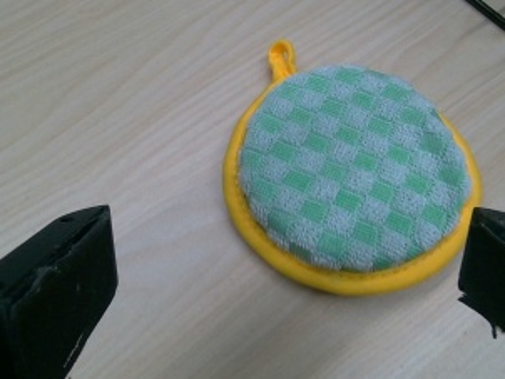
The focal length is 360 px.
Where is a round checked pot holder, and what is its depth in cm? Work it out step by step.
Position in the image: (351, 177)
Endpoints: (316, 288), (387, 76)
Apparent size = sqrt((387 - 316)^2 + (288 - 76)^2) = 224 px
Actual size: about 11.2 cm
Depth = focal length * actual size / apparent size = 360 * 11.2 / 224 = 18.0 cm
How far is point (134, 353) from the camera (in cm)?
16.6
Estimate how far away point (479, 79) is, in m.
0.219
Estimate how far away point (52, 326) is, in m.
0.066
